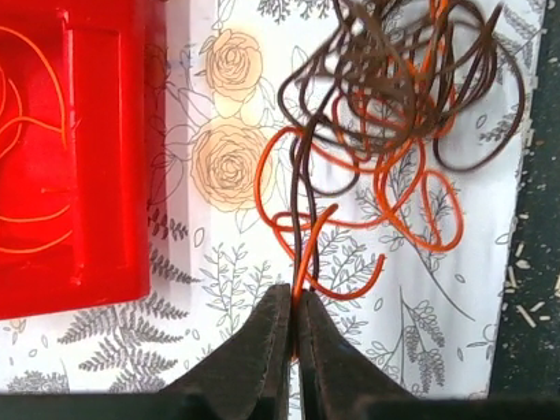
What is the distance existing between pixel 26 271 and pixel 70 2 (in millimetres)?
108

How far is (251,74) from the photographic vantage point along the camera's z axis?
22.1 centimetres

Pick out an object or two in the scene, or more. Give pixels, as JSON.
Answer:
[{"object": "cables", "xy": [400, 82]}]

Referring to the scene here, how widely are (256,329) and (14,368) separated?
24.6 centimetres

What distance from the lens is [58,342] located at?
28.2 cm

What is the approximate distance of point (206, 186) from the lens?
0.772 feet

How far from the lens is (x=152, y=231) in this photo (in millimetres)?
249

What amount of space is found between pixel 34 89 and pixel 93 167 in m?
0.081

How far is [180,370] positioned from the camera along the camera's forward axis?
254 millimetres

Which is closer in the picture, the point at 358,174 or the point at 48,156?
the point at 358,174

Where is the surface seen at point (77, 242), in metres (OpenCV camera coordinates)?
(-0.078, 0.013, 0.209)

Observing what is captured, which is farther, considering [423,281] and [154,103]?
[154,103]

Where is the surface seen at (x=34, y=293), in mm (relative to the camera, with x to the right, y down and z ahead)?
(-91, 31, 201)

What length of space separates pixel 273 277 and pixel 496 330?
0.091 metres

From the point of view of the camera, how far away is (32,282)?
210 mm

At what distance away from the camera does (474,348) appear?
198 millimetres

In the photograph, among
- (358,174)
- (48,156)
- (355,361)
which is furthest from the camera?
(48,156)

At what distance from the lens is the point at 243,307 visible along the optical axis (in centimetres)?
23.6
